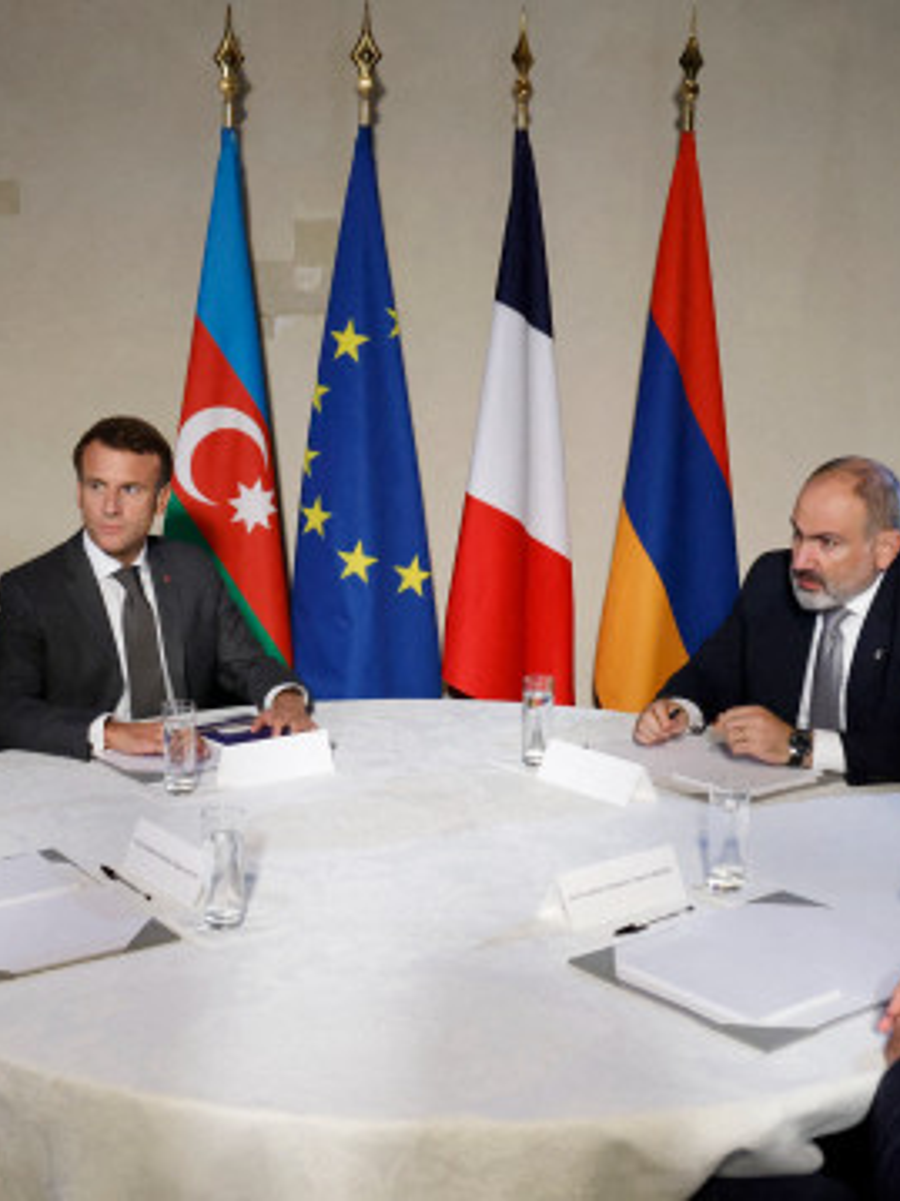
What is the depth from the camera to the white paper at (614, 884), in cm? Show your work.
Opposite edges: (553, 910), (684, 878)
Physical size across the view ≈ 16.5 cm
Size in pixels = √((684 − 553)² + (910 − 878)²) = 135 px
Focal length ≈ 1310 px
Distance = focal length × physical size / size in pixels = 1310 × 16.5 / 135 = 160.1 cm
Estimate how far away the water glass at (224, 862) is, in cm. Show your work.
Opposite edges: (224, 808), (224, 932)
Physical size across the view ≈ 15.0 cm
Size in pixels = 932 − 808 = 124 px
Distance = focal length × physical size / size in pixels = 1310 × 15.0 / 124 = 158.5 cm
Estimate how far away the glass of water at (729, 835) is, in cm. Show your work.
Opposite edges: (728, 789), (725, 894)
Physical size across the view ≈ 13.6 cm
Size in pixels = √((728 − 725)² + (894 − 789)²) = 105 px
Distance = focal length × physical size / size in pixels = 1310 × 13.6 / 105 = 169.7 cm
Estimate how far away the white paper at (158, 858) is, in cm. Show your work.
Opposite edges: (123, 850), (209, 884)
Physical size across the view ≈ 11.7 cm
Size in pixels = √((209 − 123)² + (884 − 850)²) = 92 px
Distance = focal length × physical size / size in pixels = 1310 × 11.7 / 92 = 166.6 cm
